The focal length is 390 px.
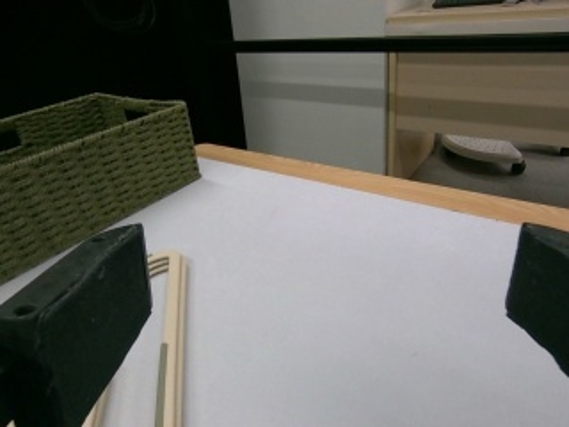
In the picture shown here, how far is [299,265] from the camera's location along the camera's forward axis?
39.8cm

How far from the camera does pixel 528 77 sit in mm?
1196

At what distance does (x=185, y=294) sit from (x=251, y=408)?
5.70 inches

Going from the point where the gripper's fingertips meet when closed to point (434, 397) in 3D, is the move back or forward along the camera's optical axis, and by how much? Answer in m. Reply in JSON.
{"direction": "forward", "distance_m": 0.144}

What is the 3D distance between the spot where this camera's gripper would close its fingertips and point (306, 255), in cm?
30.1

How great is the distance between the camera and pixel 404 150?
168.6 centimetres

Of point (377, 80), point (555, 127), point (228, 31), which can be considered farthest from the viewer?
point (228, 31)

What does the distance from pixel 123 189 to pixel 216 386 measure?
325 millimetres

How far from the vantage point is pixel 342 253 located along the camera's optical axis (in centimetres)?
40.7

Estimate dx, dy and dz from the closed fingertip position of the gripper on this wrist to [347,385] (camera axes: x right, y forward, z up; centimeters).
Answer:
(3.4, 16.1, -11.6)

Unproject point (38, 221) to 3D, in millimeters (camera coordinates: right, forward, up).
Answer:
(-279, 442, -9)

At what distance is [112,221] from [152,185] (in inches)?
2.85

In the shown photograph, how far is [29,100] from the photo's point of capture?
41.85 inches

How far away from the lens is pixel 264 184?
22.64 inches

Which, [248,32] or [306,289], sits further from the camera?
[248,32]

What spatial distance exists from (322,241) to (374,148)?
4.184 feet

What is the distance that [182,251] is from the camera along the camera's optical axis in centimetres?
44.5

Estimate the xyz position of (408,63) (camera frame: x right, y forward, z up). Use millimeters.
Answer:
(454, 1405, 552)

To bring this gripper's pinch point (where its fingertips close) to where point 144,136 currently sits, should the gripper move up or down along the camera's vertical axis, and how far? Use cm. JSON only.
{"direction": "up", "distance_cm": 11.1}

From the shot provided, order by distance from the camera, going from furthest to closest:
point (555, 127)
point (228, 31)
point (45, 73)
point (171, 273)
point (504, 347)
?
point (228, 31)
point (555, 127)
point (45, 73)
point (171, 273)
point (504, 347)

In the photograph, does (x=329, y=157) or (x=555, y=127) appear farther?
(x=329, y=157)

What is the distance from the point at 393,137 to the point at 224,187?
3.821ft

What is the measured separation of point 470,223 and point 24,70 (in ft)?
3.799

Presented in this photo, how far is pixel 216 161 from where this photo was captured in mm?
679

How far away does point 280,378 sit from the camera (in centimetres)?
28.5

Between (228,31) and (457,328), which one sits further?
(228,31)

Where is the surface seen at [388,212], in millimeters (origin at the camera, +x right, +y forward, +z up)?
(126, 465, 1)
